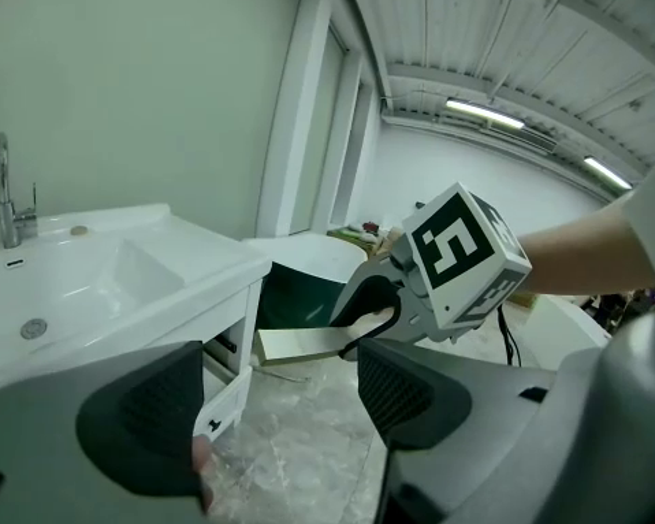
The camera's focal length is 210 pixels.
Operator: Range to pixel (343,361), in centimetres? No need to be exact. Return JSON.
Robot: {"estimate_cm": 127}
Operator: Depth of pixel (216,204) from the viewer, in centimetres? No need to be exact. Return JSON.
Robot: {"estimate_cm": 100}
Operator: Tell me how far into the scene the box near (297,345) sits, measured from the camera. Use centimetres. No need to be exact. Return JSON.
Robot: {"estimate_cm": 19}
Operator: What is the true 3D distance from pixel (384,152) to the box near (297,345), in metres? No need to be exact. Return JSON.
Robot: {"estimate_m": 4.29}
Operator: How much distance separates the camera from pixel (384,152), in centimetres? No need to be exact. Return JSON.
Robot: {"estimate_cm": 369}
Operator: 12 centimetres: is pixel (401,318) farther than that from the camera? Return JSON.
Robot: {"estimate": true}
